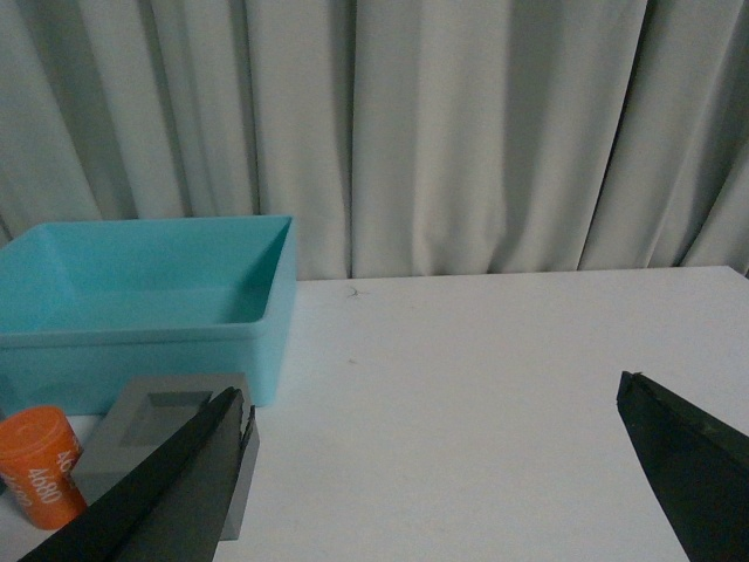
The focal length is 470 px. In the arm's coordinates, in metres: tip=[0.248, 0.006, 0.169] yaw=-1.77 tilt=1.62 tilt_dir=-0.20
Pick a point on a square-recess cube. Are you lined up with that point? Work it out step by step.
Square-recess cube: pixel (153, 434)
Going straight down, the gripper lands: below the picture
Error right in the picture ≈ -0.175 m
Error up in the picture ≈ 0.174 m
Picture right, in the arm's axes = (cos(yaw), sin(yaw)) = (cos(-1.77), sin(-1.77)) = (-0.198, -0.980)
Picture up, in the arm's axes = (-sin(yaw), cos(yaw)) = (0.980, -0.198)
Move = error right · picture right + error up · picture up = -0.175 · (-0.198, -0.980) + 0.174 · (0.980, -0.198) = (0.205, 0.137) m
Target = tip + move = (0.248, 0.006) + (0.205, 0.137) = (0.453, 0.143) m
Length of the move = √(0.205² + 0.137²) = 0.247 m
Lined up (within 0.02 m)? 0.247 ≥ 0.02, so no
